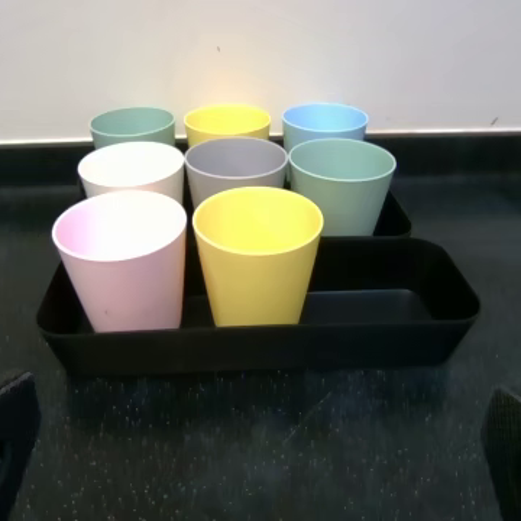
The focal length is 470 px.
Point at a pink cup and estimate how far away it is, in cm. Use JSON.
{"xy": [119, 261], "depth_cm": 23.7}
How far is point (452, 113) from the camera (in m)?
0.482
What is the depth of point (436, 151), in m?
0.487
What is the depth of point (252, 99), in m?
0.460
